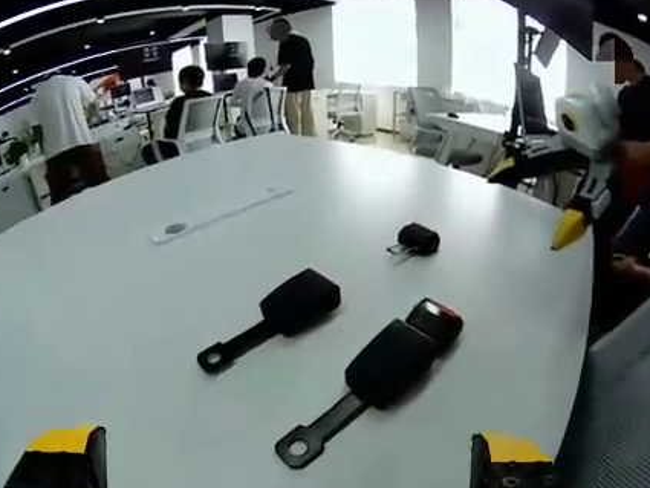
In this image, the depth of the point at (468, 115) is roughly 268 cm.
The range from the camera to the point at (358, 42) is 470 cm.
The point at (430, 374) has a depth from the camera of 27 cm.
